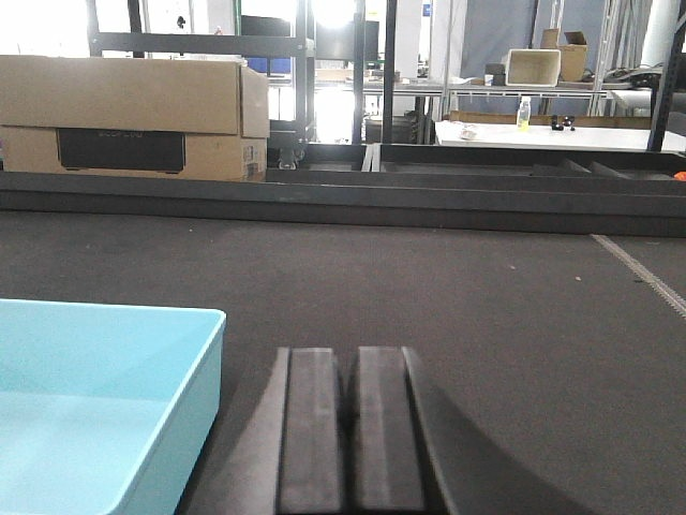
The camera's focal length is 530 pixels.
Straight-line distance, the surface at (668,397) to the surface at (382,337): 30.3 centimetres.
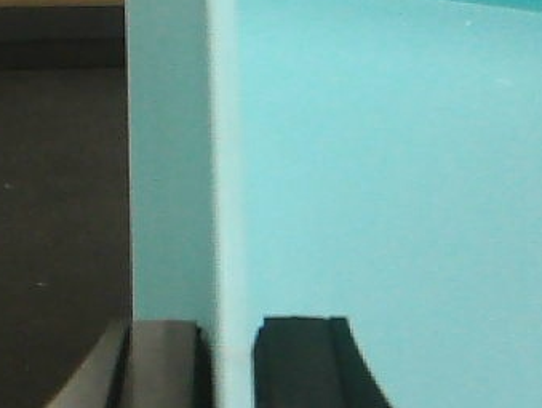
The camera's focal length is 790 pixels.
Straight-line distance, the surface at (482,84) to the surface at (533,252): 5.4 centimetres.
